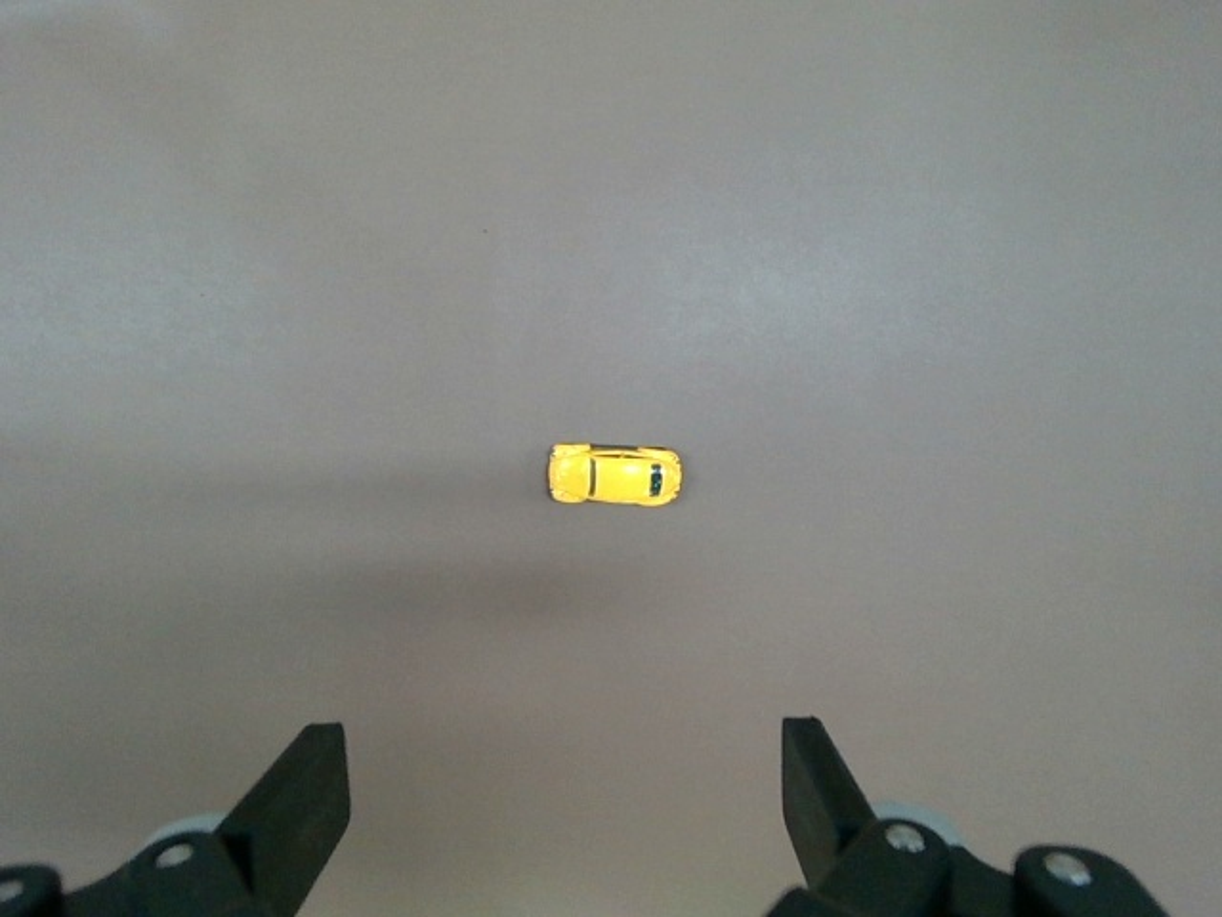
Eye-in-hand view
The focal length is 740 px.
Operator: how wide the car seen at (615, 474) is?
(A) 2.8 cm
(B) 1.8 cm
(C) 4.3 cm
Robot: (C) 4.3 cm
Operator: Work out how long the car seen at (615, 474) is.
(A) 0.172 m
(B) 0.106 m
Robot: (B) 0.106 m
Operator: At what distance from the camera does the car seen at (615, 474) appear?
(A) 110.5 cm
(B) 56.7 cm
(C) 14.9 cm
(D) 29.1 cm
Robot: (B) 56.7 cm
